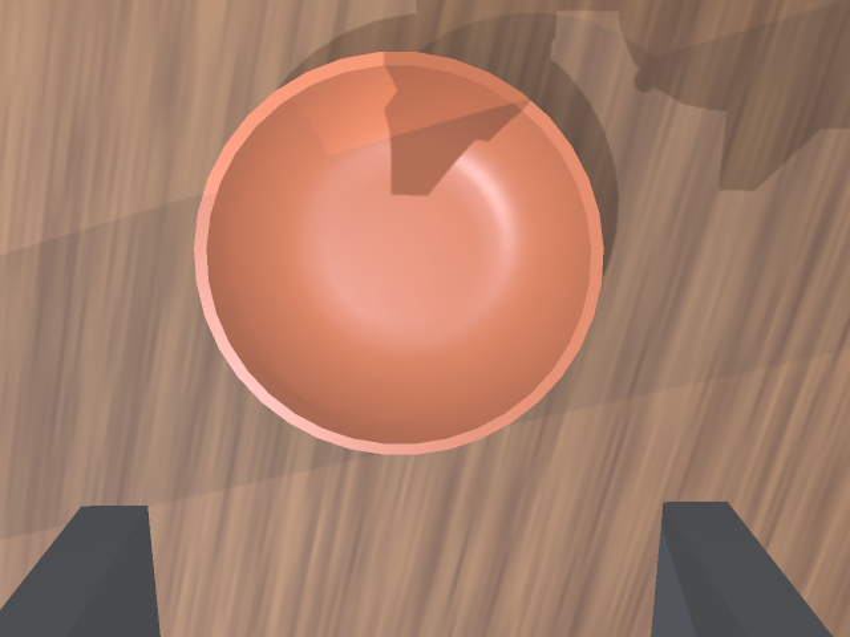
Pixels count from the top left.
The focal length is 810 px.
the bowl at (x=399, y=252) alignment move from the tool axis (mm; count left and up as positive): 2, 23
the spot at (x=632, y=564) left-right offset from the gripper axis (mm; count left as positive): -67
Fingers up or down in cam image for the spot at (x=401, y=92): up
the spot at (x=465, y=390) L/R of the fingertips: right
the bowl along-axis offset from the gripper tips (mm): 111
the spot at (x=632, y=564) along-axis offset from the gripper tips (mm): 112
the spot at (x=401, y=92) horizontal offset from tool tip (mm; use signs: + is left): 1
